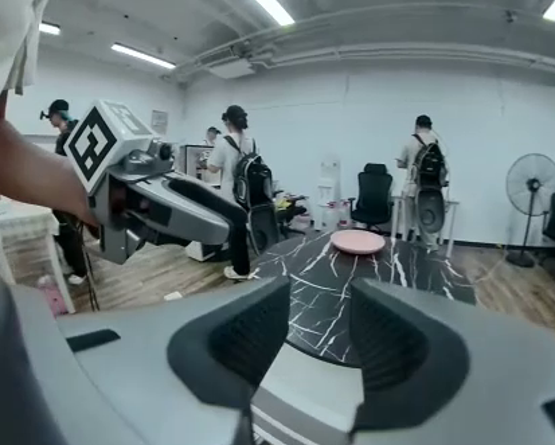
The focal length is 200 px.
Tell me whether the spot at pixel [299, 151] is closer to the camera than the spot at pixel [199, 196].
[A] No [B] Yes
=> [A]
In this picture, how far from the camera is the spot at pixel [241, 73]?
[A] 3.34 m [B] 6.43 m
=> [A]
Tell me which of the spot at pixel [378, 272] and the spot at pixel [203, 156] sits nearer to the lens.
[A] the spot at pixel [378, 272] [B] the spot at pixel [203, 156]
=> [A]
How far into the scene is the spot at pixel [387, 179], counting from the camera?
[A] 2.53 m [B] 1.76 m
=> [A]
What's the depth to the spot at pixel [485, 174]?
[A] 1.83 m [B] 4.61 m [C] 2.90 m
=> [A]
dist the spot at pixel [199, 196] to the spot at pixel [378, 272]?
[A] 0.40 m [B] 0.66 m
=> [B]
